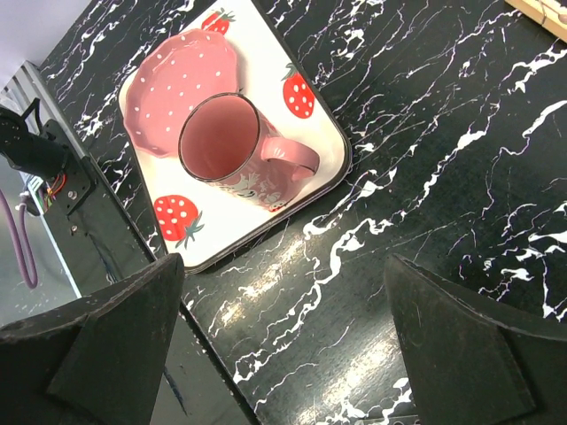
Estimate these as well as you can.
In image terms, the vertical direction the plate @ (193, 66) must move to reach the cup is down.
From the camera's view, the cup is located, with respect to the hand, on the left.
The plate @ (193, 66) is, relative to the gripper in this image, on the left.
